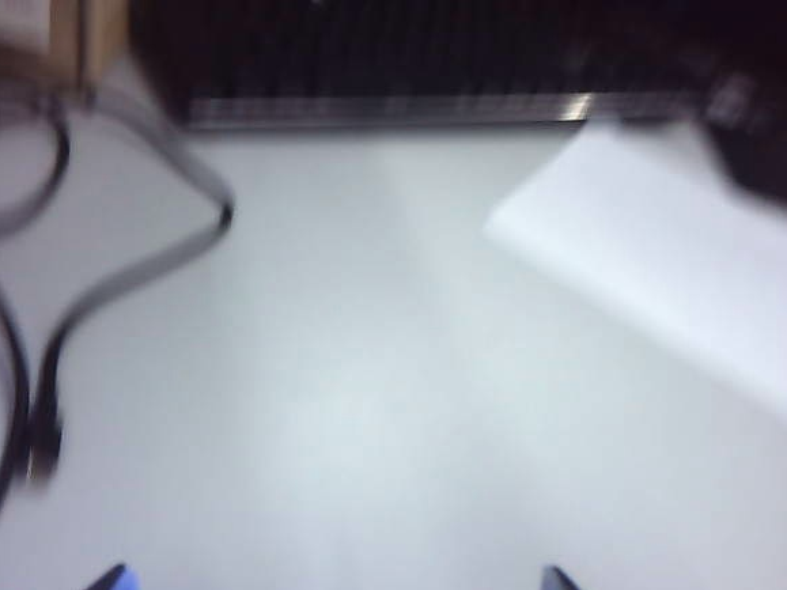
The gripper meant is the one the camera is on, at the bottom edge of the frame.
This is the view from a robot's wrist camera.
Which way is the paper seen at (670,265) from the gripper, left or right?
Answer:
Right
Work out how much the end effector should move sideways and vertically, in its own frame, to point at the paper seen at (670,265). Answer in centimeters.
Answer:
Right 17.6 cm / down 7.2 cm
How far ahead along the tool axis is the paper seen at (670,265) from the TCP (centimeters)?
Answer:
29.0 cm
